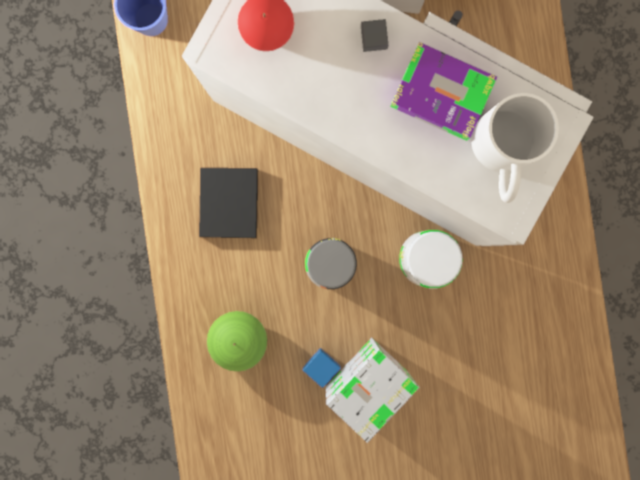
Query: Give me the depth of the cube at (321, 367). Roughly is fine.
Result: Around 1.3 m
Query: Give me the depth of the block at (374, 35). Roughly is fine.
Result: Around 1.1 m
Query: Give me the depth of the cup at (142, 15). Roughly is fine.
Result: Around 1.3 m
Query: Give me the depth of the surface at (21, 127). Roughly is fine.
Result: Around 2.0 m
